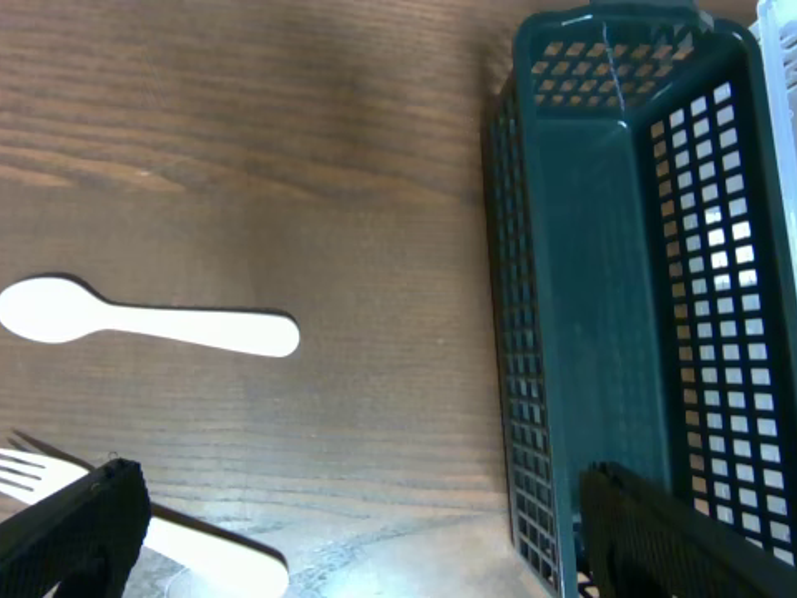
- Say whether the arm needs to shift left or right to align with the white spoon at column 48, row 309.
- It's left for the white spoon at column 48, row 309.
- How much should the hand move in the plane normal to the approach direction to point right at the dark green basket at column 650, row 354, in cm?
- In the gripper's own frame, pointing the fingers straight at the dark green basket at column 650, row 354 calls for a shift of 17.9 cm right and 10.2 cm down.
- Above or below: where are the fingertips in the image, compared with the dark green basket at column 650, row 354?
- The fingertips appear below the dark green basket at column 650, row 354 in the image.
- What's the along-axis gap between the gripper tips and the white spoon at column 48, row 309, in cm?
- Around 18.4 cm to go.
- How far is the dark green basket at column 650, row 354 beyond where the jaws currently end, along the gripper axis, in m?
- Approx. 0.209 m.
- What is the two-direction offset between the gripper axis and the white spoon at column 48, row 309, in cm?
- Aligning the claw with the white spoon at column 48, row 309 in the tool frame takes 16.5 cm left and 5.9 cm down.
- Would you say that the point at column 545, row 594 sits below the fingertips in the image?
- Yes.
